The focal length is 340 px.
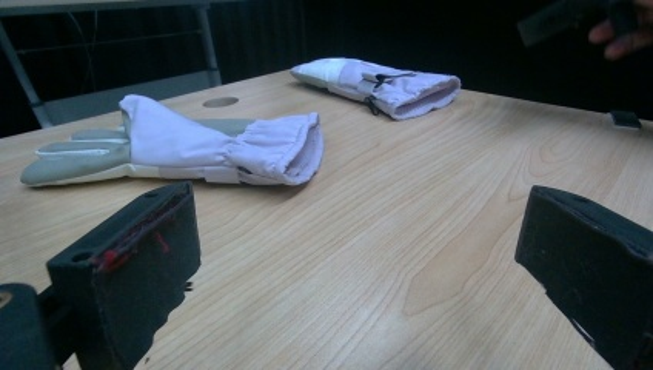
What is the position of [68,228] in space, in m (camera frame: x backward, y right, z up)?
(-0.226, -0.176, -0.030)

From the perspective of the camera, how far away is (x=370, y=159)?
0.29 metres

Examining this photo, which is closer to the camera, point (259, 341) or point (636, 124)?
point (259, 341)

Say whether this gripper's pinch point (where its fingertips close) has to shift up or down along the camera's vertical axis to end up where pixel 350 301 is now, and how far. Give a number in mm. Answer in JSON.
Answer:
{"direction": "down", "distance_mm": 49}

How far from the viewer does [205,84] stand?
5.416 ft

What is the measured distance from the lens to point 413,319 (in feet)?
0.50

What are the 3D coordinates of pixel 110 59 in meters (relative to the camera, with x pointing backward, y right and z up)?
(-1.393, -0.910, 0.529)

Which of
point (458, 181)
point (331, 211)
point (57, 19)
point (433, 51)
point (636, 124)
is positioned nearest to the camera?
point (331, 211)

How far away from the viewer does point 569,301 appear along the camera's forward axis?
7.4 cm

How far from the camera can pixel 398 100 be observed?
36.3cm

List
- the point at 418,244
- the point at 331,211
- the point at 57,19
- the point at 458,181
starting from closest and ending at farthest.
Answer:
the point at 418,244, the point at 331,211, the point at 458,181, the point at 57,19

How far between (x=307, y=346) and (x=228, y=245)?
0.09 metres

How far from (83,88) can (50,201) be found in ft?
4.71

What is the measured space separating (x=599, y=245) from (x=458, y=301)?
10.6 centimetres

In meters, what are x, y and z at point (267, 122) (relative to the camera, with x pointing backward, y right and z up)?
(-0.310, -0.055, 0.058)

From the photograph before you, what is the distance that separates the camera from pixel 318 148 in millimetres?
293

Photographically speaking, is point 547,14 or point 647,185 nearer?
point 647,185

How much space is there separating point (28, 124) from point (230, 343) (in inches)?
64.06

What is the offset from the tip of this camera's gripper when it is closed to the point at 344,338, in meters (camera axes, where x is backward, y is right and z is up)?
(-0.034, -0.002, -0.060)

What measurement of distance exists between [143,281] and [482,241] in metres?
0.18

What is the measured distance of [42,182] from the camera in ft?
0.89

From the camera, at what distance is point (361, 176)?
0.889ft

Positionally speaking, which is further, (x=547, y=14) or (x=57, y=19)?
(x=57, y=19)

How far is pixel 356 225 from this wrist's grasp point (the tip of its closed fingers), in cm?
10.4

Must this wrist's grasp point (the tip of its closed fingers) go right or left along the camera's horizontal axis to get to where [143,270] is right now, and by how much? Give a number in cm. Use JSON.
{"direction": "left", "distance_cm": 4.6}

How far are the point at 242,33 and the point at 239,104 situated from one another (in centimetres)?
123.2

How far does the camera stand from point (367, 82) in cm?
40.7
